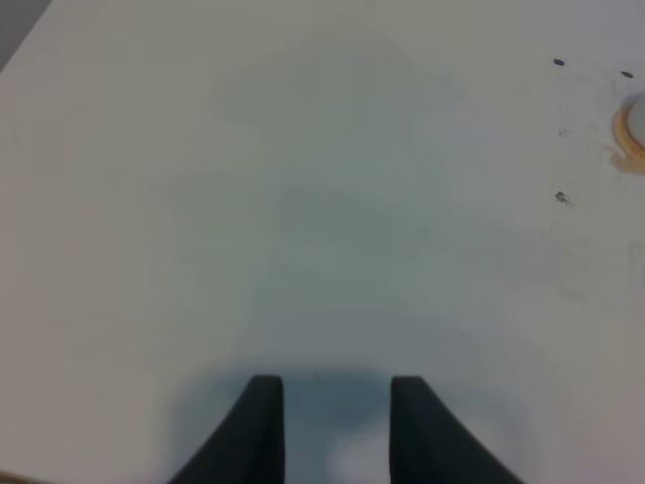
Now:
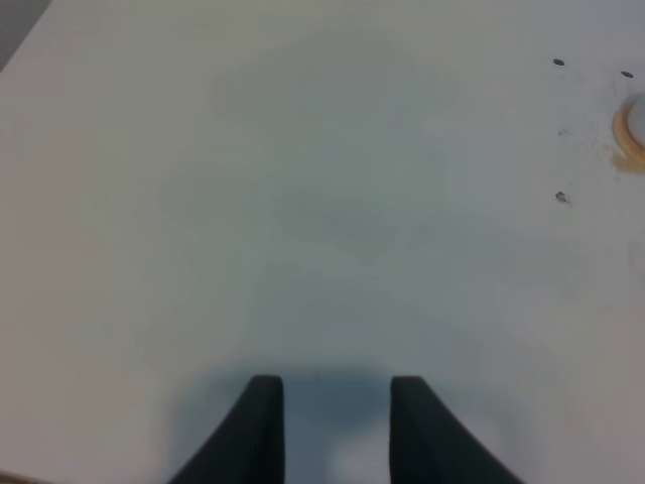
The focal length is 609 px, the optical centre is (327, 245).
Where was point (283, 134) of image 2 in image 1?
[283, 134]
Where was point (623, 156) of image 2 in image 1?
[623, 156]
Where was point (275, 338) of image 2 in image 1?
[275, 338]
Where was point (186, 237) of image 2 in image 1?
[186, 237]
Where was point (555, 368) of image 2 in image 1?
[555, 368]
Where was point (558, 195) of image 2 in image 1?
[558, 195]
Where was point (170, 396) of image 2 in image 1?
[170, 397]
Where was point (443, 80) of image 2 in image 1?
[443, 80]
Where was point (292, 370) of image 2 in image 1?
[293, 370]
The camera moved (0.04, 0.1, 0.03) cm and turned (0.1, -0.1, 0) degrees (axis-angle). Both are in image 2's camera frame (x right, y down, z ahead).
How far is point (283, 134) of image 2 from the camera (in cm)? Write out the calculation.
Match in image 1: (283, 134)
Lens distortion: small
Corrected for the turn = (283, 134) rotated by (-0.1, 0.1, 0) degrees = (284, 135)
Parallax in x = 284 − 283 = 1 px, too small to triangulate
Estimated depth ≈ 43.1 cm
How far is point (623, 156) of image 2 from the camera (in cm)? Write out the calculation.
Match in image 1: (623, 156)
Lens distortion: small
Corrected for the turn = (623, 156) rotated by (-0.1, 0.1, 0) degrees = (624, 157)
Parallax in x = 624 − 623 = 1 px, too small to triangulate
Estimated depth ≈ 43.7 cm
